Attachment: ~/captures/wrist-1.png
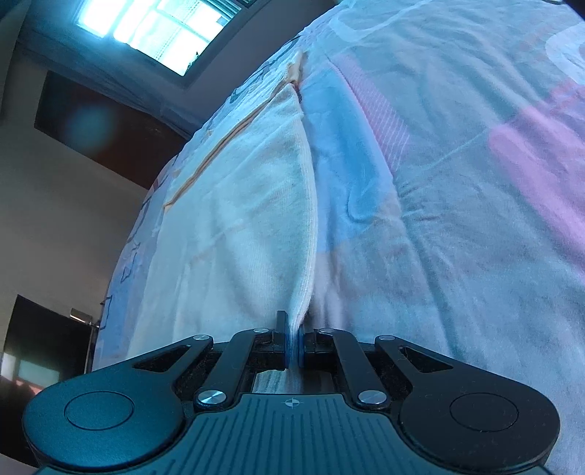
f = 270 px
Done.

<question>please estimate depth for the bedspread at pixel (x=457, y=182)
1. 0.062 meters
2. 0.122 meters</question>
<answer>2</answer>
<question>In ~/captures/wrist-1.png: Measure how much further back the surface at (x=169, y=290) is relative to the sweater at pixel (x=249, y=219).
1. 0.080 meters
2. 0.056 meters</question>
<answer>1</answer>
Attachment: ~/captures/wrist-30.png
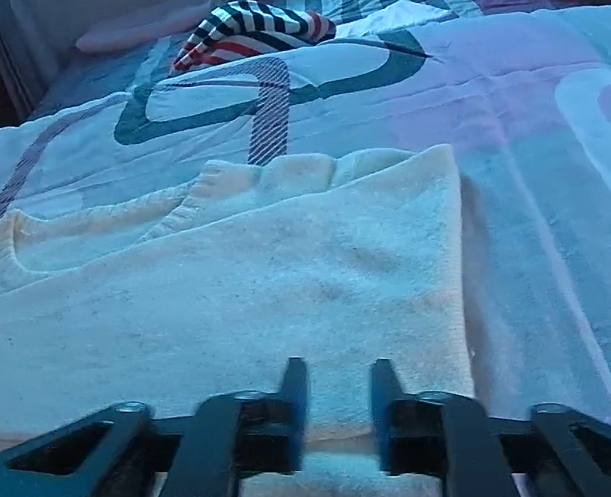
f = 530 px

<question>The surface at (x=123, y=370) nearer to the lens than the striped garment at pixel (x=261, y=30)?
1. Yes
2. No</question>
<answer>1</answer>
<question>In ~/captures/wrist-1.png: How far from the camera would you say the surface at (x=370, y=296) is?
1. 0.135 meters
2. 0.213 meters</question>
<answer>1</answer>
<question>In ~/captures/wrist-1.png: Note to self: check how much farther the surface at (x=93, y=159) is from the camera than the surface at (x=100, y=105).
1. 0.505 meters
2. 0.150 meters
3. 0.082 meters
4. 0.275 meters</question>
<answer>1</answer>
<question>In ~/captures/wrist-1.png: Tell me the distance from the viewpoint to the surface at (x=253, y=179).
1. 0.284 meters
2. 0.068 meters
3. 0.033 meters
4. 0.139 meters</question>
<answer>1</answer>
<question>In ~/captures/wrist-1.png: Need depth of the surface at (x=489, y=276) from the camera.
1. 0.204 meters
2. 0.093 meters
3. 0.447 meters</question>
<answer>2</answer>
